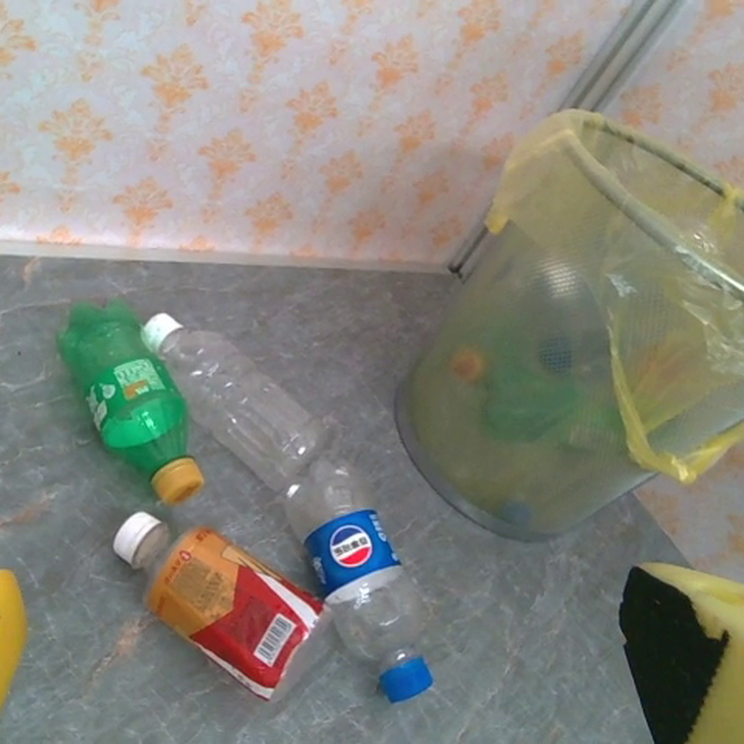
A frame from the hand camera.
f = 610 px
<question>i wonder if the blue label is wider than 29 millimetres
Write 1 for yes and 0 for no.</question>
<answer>1</answer>
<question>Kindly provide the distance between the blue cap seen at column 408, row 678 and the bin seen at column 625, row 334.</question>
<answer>Approximately 250 millimetres.</answer>
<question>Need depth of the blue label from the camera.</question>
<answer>Approximately 392 millimetres.</answer>
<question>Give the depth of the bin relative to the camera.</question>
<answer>Approximately 379 millimetres.</answer>
